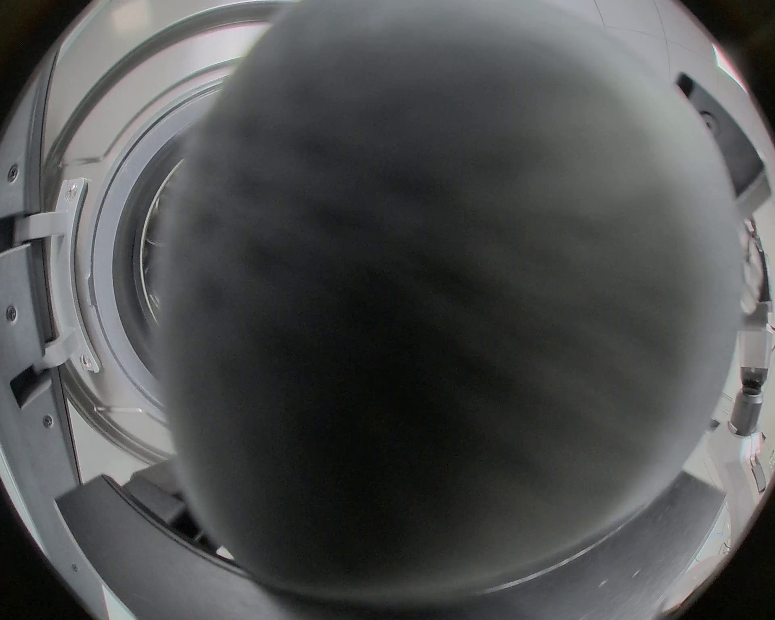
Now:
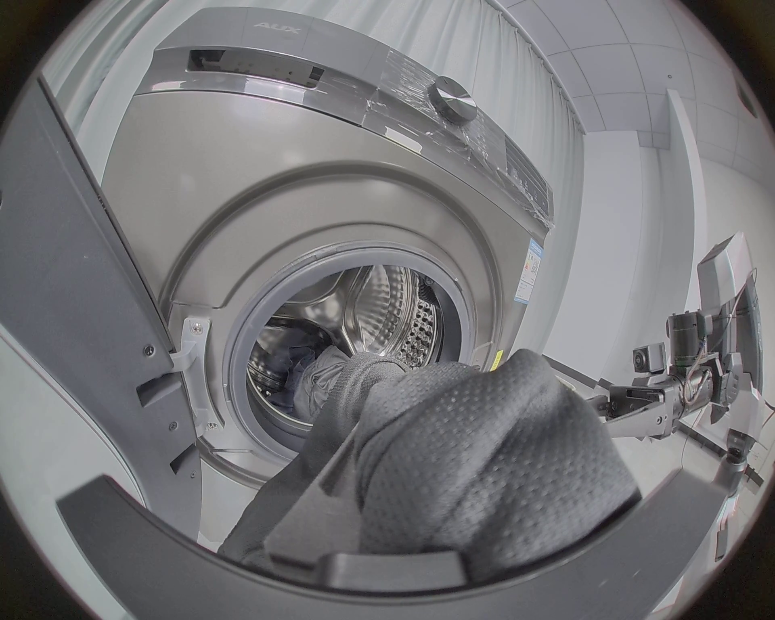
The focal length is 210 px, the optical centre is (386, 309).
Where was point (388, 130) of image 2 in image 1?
out of view
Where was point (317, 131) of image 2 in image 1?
out of view
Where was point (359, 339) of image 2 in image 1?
hidden
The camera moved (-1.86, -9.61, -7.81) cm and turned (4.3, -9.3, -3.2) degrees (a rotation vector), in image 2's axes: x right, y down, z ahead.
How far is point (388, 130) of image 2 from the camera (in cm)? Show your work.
In image 1: out of view, so can't triangulate
Estimated depth ≈ 14.9 cm
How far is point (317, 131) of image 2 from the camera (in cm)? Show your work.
In image 1: out of view, so can't triangulate
Estimated depth ≈ 12.9 cm
